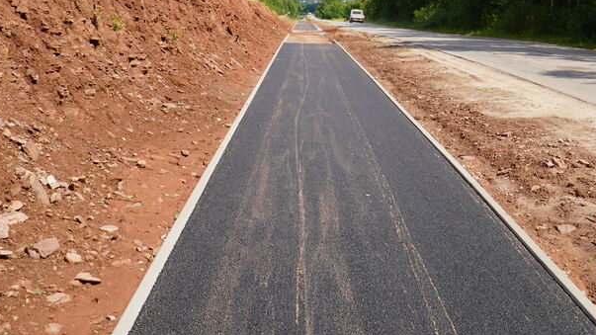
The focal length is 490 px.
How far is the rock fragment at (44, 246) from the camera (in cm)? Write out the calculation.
Edges: (36, 253), (58, 239)
True span: about 23.8 cm
Span in pixels = sqrt((58 - 36)^2 + (253 - 239)^2) = 26 px
Depth = focal length * true span / span in pixels = 490 * 23.8 / 26 = 448.5 cm
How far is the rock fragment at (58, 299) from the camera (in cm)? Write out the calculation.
Edges: (46, 298), (70, 298)
True span: about 19.9 cm
Span in pixels = 70 - 46 = 24 px
Depth = focal length * true span / span in pixels = 490 * 19.9 / 24 = 406.3 cm
